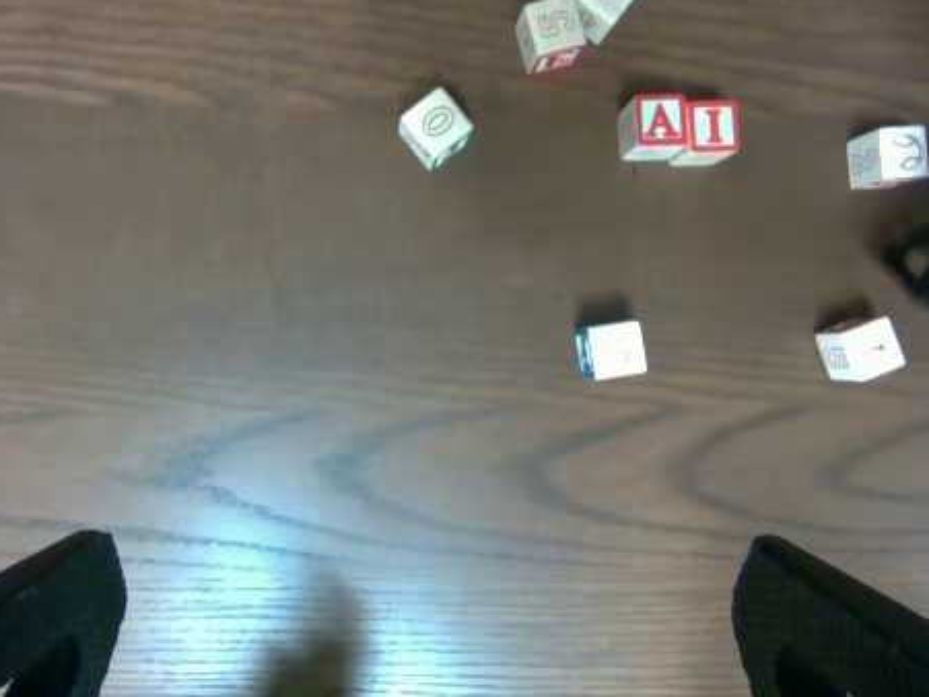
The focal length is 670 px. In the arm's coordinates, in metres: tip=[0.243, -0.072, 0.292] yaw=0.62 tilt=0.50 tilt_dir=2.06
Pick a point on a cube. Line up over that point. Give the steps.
Cube: pixel (548, 29)
Going straight down, the gripper lands at: (382, 408)
Gap right in the image ≈ 0.090 m
Gap up in the image ≈ 0.216 m
Image right, in the arm's axes = (cos(yaw), sin(yaw)) = (cos(0.62), sin(0.62)) = (0.814, 0.581)
Image up, in the arm's axes = (-sin(yaw), cos(yaw)) = (-0.581, 0.814)
Move = gap right × image right + gap up × image up = 0.090 × (0.814, 0.581) + 0.216 × (-0.581, 0.814) = (-0.052, 0.228) m
New position = tip + move = (0.243, -0.072) + (-0.052, 0.228) = (0.191, 0.156) m
Distance to move = √((-0.052)² + 0.228²) = 0.234 m
Lined up before the move (within 0.02 m)? 0.234 ≥ 0.02, so no
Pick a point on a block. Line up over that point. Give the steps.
Block: pixel (886, 153)
Going straight down, the gripper lands at: (382, 408)
Gap right in the image ≈ 0.293 m
Gap up in the image ≈ 0.152 m
Image right, in the arm's axes = (cos(yaw), sin(yaw)) = (cos(0.62), sin(0.62)) = (0.814, 0.581)
Image up, in the arm's axes = (-sin(yaw), cos(yaw)) = (-0.581, 0.814)
Move = gap right × image right + gap up × image up = 0.293 × (0.814, 0.581) + 0.152 × (-0.581, 0.814) = (0.150, 0.294) m
New position = tip + move = (0.243, -0.072) + (0.150, 0.294) = (0.393, 0.222) m
Distance to move = √(0.150² + 0.294²) = 0.330 m
Lined up before the move (within 0.02 m)? 0.330 ≥ 0.02, so no
